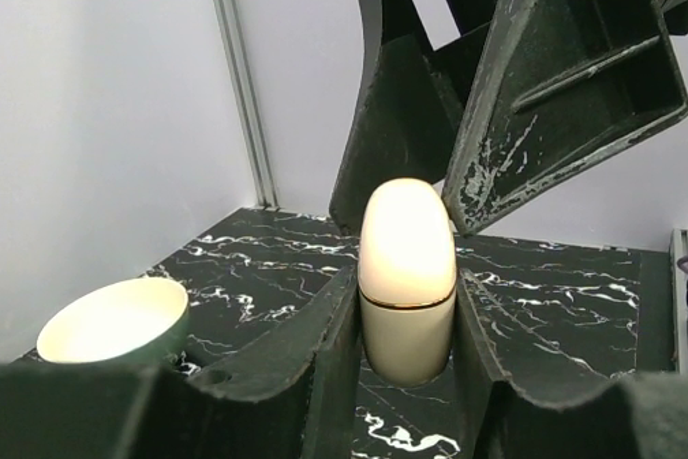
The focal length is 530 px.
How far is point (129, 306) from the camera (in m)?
0.64
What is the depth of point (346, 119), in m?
0.92
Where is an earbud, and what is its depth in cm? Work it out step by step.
Pixel: (406, 242)
Edges: (408, 179), (408, 385)
Apparent size = 385 - 179 = 206 px
Actual size ≈ 4.9 cm
Depth = focal length * actual size / apparent size = 530 * 4.9 / 206 = 12.6 cm
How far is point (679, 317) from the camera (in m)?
0.61
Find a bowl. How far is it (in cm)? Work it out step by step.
Pixel: (133, 321)
Edges: (49, 320), (187, 320)
Apparent size = 187 - 49 = 138 px
Actual size ≈ 15.6 cm
Depth = focal length * actual size / apparent size = 530 * 15.6 / 138 = 59.9 cm
